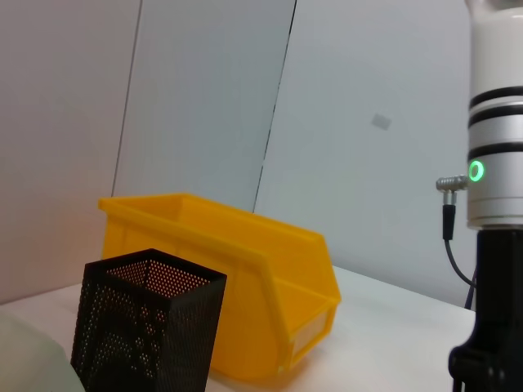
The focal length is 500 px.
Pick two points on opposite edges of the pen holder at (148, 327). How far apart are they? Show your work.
Physical span ≈ 9.7 cm
Opposite edges: (78, 314), (216, 334)
Span in the image = √((216 − 78)² + (334 − 314)²) = 139 px
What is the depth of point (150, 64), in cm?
59.4
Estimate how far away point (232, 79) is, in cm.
76.5
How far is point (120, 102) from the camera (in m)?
0.565
